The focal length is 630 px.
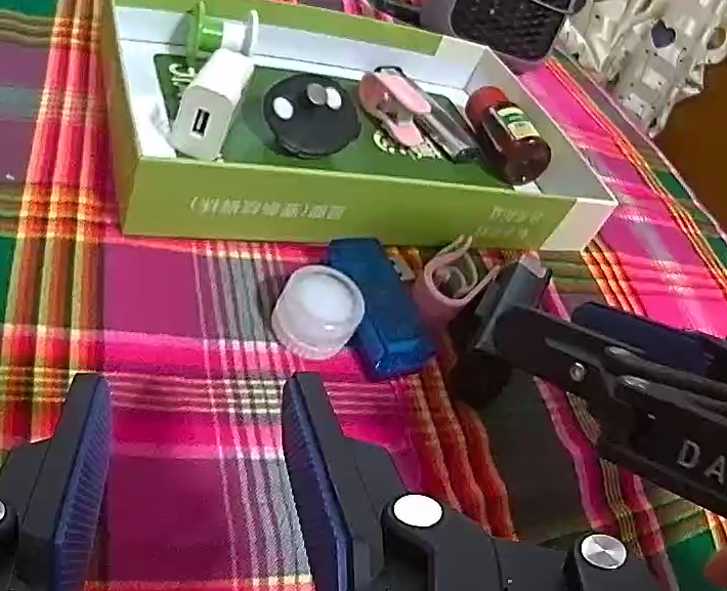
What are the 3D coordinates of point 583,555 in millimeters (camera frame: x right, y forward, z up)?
(32, 78, -35)

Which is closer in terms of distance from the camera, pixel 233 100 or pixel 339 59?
pixel 233 100

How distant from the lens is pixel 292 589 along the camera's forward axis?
153 mm

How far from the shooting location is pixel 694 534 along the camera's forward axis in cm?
22.8

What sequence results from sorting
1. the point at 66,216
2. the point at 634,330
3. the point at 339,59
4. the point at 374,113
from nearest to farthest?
the point at 66,216, the point at 634,330, the point at 374,113, the point at 339,59

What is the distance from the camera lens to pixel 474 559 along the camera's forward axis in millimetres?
77

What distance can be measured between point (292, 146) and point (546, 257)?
0.137m

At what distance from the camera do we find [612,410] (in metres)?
0.140

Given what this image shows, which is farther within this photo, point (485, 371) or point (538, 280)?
point (538, 280)

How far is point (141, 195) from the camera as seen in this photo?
7.49 inches

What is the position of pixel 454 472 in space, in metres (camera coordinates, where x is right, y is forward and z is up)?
(0.031, 0.200, -0.057)

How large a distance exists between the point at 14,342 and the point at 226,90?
124 mm

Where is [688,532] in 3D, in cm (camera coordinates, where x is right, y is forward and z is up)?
(14.2, 22.8, -9.9)

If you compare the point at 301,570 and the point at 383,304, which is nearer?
the point at 301,570

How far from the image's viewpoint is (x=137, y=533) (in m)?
0.145

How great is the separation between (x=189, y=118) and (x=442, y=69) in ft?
0.662

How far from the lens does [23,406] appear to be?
151 millimetres

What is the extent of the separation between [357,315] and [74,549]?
13.7 cm

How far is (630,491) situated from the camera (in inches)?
9.02

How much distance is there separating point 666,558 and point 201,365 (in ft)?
0.634

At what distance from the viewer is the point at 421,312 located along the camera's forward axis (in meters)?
0.231

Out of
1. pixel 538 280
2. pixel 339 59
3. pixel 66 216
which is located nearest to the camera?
pixel 66 216

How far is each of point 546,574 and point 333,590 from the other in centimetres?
3.0
